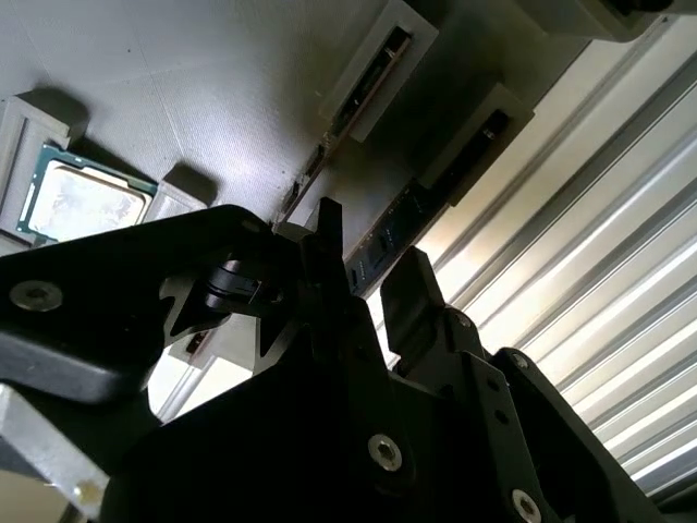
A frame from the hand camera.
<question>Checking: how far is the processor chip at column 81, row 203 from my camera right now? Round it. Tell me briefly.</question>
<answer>Maybe 15 cm.</answer>
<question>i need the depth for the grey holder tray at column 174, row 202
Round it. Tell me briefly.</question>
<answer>The depth is 15 cm.</answer>
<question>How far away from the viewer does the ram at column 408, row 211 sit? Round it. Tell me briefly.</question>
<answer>I'd estimate 14 cm.</answer>
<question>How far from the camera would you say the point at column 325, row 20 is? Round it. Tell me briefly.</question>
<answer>Somewhere near 13 cm.</answer>
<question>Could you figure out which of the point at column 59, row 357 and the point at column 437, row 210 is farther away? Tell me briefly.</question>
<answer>Looks like the point at column 437, row 210.</answer>
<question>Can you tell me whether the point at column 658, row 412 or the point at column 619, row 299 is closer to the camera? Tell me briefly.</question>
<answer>That's the point at column 619, row 299.</answer>
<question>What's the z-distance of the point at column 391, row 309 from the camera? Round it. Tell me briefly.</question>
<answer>Roughly 14 cm.</answer>
